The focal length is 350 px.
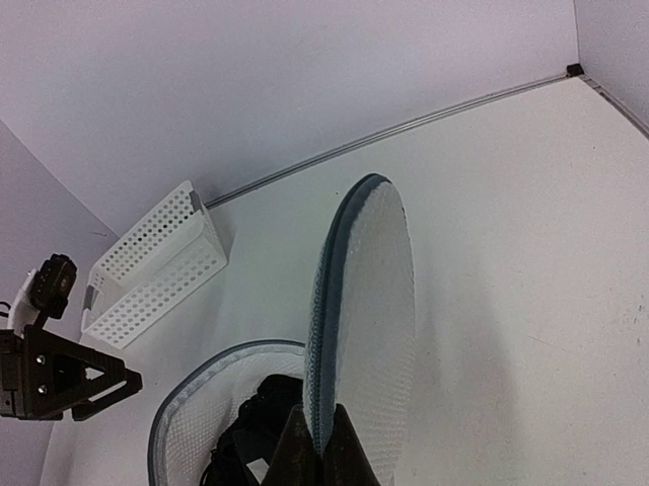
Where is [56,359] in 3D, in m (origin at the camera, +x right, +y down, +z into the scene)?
(-0.201, 0.090, 0.206)

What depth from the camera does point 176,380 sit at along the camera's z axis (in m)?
0.438

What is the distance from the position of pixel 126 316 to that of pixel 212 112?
1.290 feet

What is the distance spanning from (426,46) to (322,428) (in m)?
0.584

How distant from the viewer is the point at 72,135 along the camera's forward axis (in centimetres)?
61.7

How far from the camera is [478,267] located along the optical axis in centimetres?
33.9

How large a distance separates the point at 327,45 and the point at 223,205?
1.203 ft

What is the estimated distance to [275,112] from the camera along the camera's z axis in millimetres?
598

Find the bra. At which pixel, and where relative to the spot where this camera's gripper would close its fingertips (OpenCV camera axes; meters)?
[258, 416], offset (-0.048, 0.088, 0.160)

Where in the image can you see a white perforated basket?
(151, 263)

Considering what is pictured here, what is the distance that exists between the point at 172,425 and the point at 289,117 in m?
0.532

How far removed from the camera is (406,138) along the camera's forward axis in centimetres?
53.7

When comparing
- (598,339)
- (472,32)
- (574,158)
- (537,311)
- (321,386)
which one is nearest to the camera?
(321,386)

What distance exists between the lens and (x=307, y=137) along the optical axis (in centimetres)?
63.5

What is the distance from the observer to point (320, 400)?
74 millimetres

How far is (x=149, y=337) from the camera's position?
0.528 meters

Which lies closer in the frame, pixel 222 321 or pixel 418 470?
pixel 418 470

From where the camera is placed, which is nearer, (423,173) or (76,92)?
(423,173)

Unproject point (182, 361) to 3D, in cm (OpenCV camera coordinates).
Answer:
(-19.5, 17.0, 45.6)
